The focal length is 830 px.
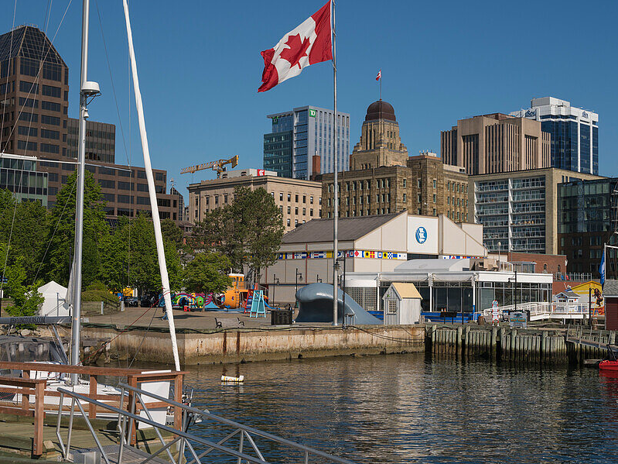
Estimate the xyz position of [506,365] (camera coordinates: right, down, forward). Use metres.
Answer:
(14.46, 9.76, 60.41)

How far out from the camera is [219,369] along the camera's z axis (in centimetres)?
5234

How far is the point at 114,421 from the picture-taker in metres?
18.0

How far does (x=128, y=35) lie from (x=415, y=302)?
49.0 m

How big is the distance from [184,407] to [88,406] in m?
7.62

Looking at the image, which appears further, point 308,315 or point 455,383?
point 308,315

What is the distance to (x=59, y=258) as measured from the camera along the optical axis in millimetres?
78844

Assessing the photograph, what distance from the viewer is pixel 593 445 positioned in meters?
29.9

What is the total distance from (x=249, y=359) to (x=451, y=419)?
23.7 meters

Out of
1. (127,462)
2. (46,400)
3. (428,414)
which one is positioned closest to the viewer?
(127,462)

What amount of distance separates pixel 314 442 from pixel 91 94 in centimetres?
1400

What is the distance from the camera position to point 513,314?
3079 inches

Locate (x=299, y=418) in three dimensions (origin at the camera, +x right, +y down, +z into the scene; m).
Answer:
(-0.38, 7.73, 34.28)

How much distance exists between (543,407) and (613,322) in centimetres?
2887

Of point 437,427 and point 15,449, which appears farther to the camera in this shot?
point 437,427

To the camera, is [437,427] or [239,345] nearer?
[437,427]

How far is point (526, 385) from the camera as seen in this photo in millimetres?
48434

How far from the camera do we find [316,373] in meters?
51.4

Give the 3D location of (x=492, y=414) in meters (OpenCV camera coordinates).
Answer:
(8.24, 8.20, 37.02)

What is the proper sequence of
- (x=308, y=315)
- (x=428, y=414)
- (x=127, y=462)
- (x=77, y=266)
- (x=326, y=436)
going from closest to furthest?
(x=127, y=462) < (x=77, y=266) < (x=326, y=436) < (x=428, y=414) < (x=308, y=315)

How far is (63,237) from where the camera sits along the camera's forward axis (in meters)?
80.0

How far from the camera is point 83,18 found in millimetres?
26848

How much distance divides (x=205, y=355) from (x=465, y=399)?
1955 centimetres
